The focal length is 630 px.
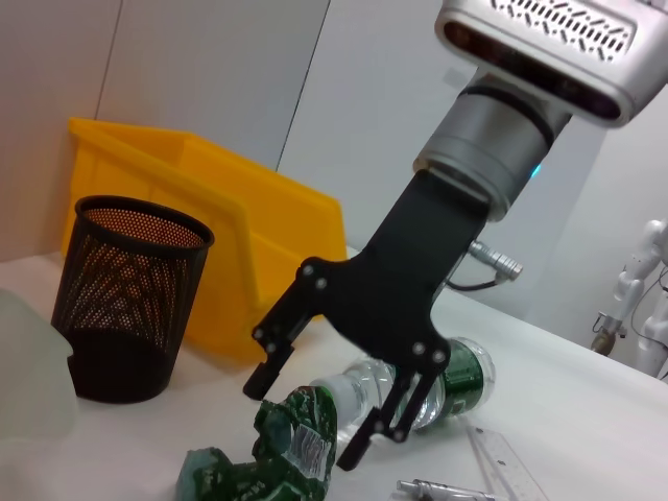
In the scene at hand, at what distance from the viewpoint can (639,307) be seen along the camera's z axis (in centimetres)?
222.7

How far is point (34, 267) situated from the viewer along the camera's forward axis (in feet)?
1.679

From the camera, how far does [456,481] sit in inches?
16.59

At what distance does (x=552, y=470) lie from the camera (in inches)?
18.86

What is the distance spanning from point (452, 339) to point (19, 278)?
335 mm

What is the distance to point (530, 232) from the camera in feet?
2.729

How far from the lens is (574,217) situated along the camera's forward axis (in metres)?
2.371

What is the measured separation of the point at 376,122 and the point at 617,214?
5.770 ft

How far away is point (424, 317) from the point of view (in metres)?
0.285

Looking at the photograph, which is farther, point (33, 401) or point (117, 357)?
point (117, 357)

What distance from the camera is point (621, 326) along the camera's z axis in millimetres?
2248

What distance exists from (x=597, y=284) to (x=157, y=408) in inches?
89.38

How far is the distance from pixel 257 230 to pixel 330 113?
1.128 ft

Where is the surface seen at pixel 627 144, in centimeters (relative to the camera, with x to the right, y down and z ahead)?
(106.7, -38.6, 227.6)

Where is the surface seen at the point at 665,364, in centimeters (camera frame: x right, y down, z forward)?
(95.9, 31.7, 181.8)

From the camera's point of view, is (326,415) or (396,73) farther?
(396,73)

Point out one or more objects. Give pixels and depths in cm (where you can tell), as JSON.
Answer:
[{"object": "yellow bin", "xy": [230, 266], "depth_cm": 44.4}, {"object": "black mesh pen holder", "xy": [130, 297]}]

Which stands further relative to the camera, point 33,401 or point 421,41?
point 421,41
